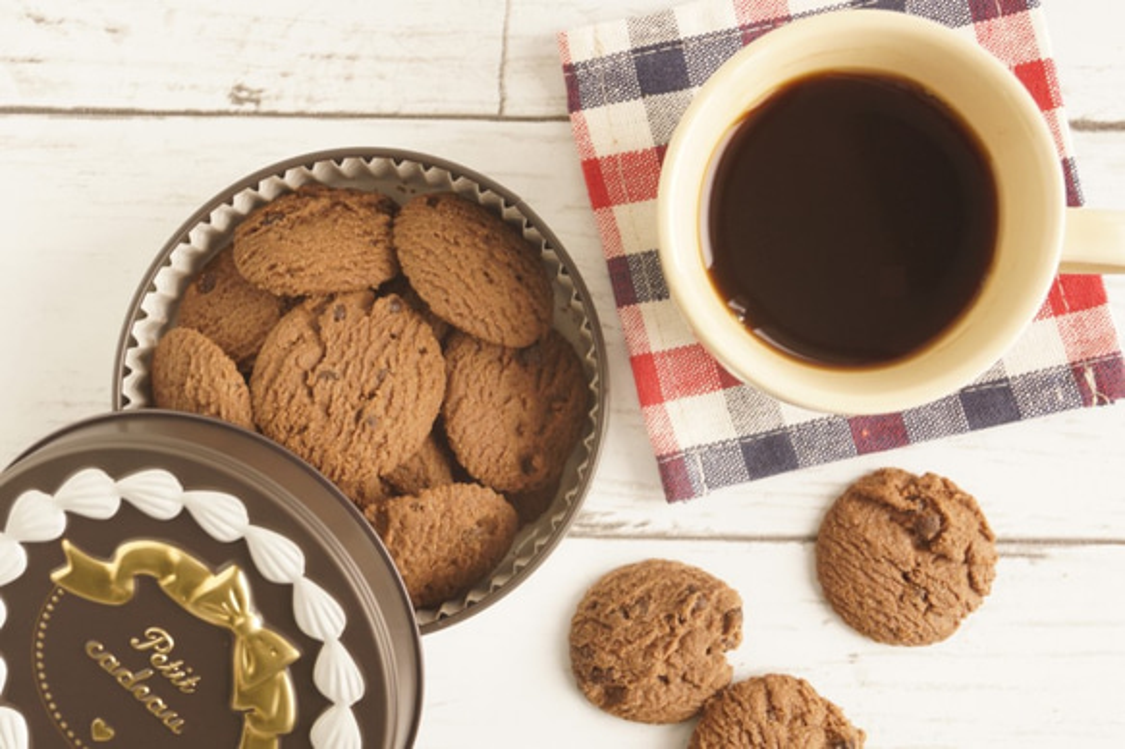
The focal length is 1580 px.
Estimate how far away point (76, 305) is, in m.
0.467
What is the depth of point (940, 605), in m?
0.451
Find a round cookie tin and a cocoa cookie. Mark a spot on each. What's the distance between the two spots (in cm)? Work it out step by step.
Round cookie tin: at (400, 188), depth ≈ 44.6 cm
Cocoa cookie: at (350, 387), depth ≈ 41.9 cm
Gap in the image plane ≈ 5.7 cm
Depth gap = 44.6 - 41.9 = 2.7 cm
Distance = √(gap in the image plane² + depth gap²) = √(5.7² + 2.7²) = 6.3 cm
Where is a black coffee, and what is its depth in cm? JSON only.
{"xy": [850, 221], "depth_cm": 39.7}
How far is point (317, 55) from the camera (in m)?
0.461
